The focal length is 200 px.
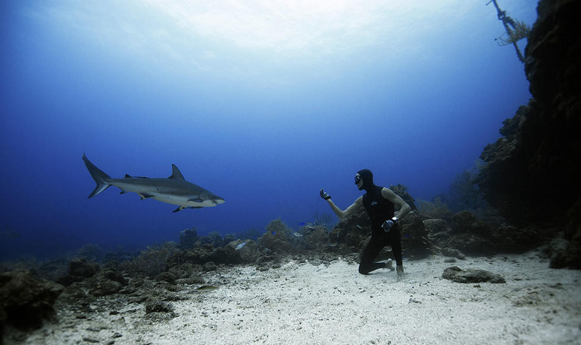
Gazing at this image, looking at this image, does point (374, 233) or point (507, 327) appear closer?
point (507, 327)

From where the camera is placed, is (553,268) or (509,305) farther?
(553,268)

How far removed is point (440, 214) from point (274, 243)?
9642 millimetres

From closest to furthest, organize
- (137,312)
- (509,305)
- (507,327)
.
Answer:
(507,327) < (509,305) < (137,312)

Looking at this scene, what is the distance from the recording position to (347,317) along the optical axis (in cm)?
276

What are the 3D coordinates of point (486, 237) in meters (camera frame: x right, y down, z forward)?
(5.78, 1.92, 5.91)

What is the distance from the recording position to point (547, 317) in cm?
182

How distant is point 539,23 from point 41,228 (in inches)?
2952

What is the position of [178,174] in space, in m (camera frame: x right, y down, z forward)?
(-3.44, 0.06, 6.13)

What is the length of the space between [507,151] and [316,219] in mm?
16066

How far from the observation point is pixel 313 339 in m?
2.27

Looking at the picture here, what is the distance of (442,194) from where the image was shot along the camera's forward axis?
26.1 metres

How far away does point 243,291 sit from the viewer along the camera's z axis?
462 cm

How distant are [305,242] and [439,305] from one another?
9.45m

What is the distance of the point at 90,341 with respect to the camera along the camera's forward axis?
211 cm

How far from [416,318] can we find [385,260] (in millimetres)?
4299

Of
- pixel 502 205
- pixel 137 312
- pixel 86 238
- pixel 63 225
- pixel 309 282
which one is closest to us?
pixel 137 312

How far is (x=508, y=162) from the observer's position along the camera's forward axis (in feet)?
19.6

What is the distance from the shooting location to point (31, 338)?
1.87 meters

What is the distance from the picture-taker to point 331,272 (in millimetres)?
6012

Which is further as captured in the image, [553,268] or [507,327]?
[553,268]

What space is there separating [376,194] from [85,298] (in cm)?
608

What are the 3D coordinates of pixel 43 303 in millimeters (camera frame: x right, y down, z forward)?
(-2619, 1396, 2129)
